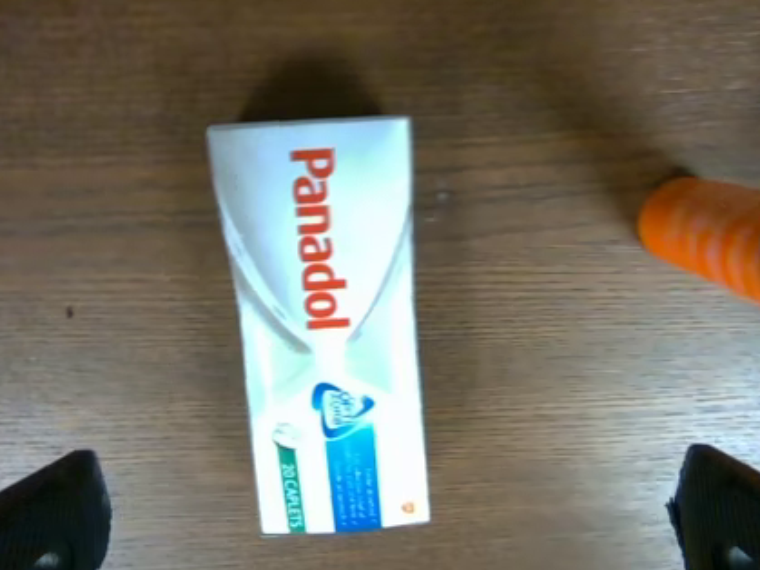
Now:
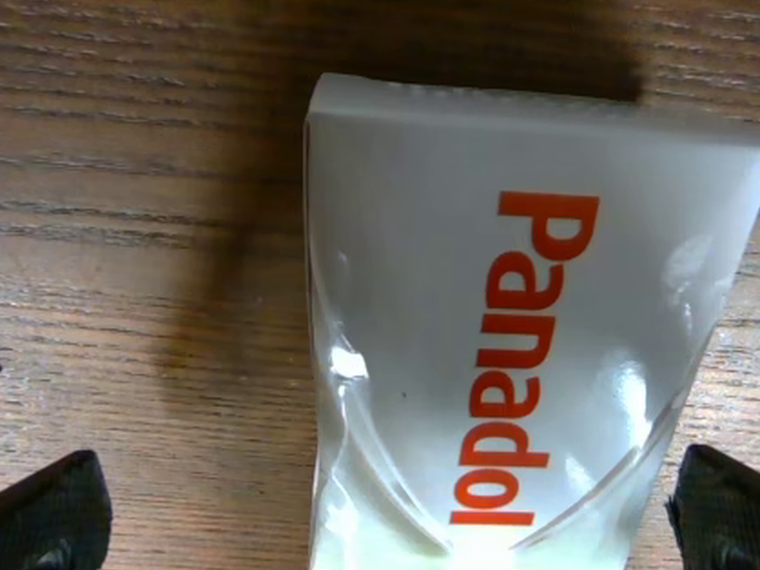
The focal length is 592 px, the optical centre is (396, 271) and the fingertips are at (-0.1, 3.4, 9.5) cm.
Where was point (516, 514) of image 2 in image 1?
[340, 319]
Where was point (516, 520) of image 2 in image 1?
[341, 323]
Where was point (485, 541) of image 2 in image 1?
[328, 340]
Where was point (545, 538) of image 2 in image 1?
[360, 334]
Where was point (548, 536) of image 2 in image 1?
[362, 332]
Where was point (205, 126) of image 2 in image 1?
[161, 162]
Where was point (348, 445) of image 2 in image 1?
[247, 285]
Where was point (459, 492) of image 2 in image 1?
[307, 308]
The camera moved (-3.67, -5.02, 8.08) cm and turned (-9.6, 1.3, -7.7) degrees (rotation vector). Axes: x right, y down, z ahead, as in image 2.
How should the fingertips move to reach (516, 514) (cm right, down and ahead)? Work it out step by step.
In image 1: (340, 319)
Lens distortion: small
Corrected for the turn = (340, 319) rotated by (9.6, -1.3, 7.7) degrees = (327, 211)
Parallax in y = 211 − 514 = -303 px
Pixels from centre = 211 − 271 = -60 px
Depth = (focal length × move down − pixels from centre × move ahead) / parallax = (592 × (-5.02) − (-60) × 8.08) / (-303) = (-2971.84 − (-484.8)) / (-303) = -2487.04 / (-303) = 8.2 cm
Right of the camera = (x − centre x) × depth / focal length = (516 − 396) × 8.2 / 592 = 1.7 cm
Down from the camera = (y − centre y) × depth / focal length = (514 − 271) × 8.2 / 592 = 3.4 cm
Offset = (right, down, depth) − fingertips = (1.7, 3.4, 8.2) − (-0.1, 3.4, 9.5) = (1.8, 0.0, -1.3) cm
Is that point where the fingertips would close? yes
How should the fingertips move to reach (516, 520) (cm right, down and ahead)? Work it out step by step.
In image 1: (341, 323)
Lens distortion: small
Corrected for the turn = (341, 323) rotated by (9.6, -1.3, 7.7) degrees = (328, 215)
Parallax in y = 215 − 520 = -305 px
Pixels from centre = 215 − 271 = -56 px
Depth = (focal length × move down − pixels from centre × move ahead) / parallax = (592 × (-5.02) − (-56) × 8.08) / (-305) = (-2971.84 − (-452.48)) / (-305) = -2519.36 / (-305) = 8.3 cm
Right of the camera = (x − centre x) × depth / focal length = (516 − 396) × 8.3 / 592 = 1.7 cm
Down from the camera = (y − centre y) × depth / focal length = (520 − 271) × 8.3 / 592 = 3.5 cm
Offset = (right, down, depth) − fingertips = (1.7, 3.5, 8.3) − (-0.1, 3.4, 9.5) = (1.8, 0.1, -1.2) cm
Is that point where the fingertips would close? yes
